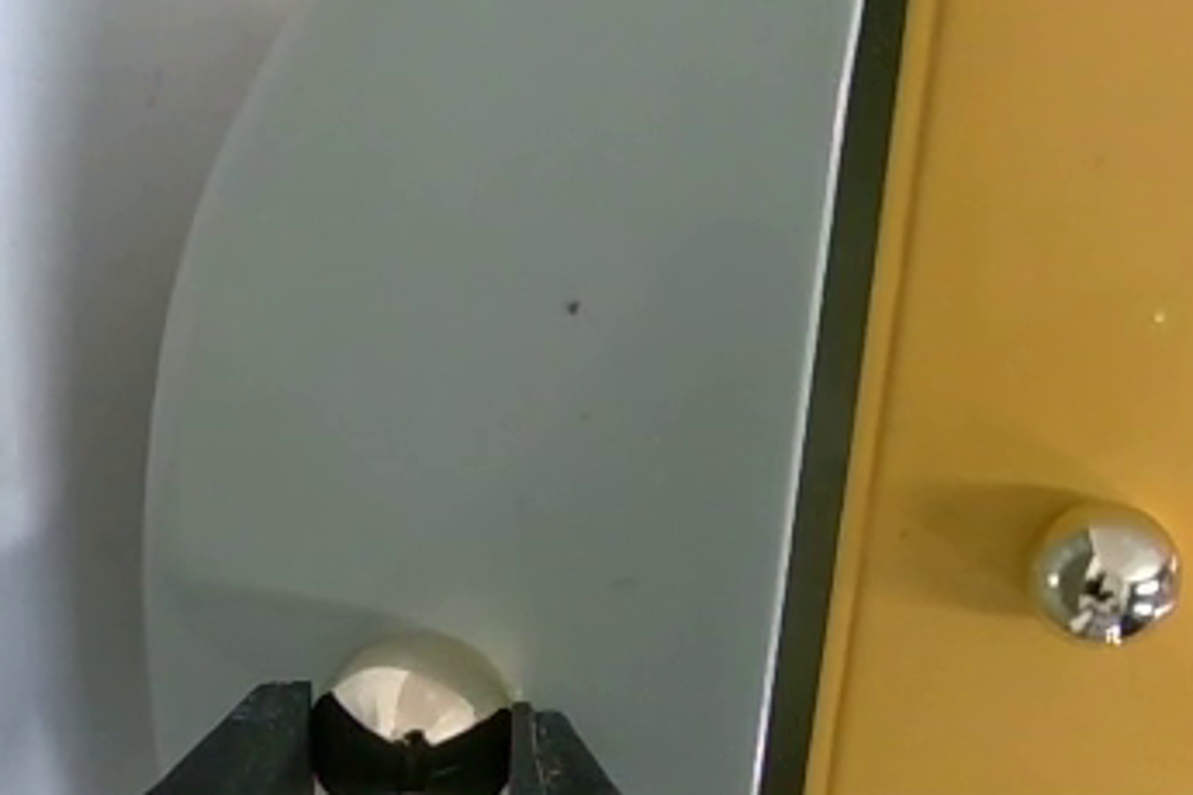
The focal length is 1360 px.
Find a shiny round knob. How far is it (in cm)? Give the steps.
Location: (1108, 568)
Opposite edges: (1104, 506), (1104, 641)
Apparent span = 641 - 506 = 135 px
Physical span: about 2.1 cm
Distance = focal length * physical span / apparent span = 1360 * 2.1 / 135 = 21.2 cm
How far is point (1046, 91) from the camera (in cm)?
19.8
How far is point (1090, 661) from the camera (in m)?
0.226
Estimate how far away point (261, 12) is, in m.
0.213
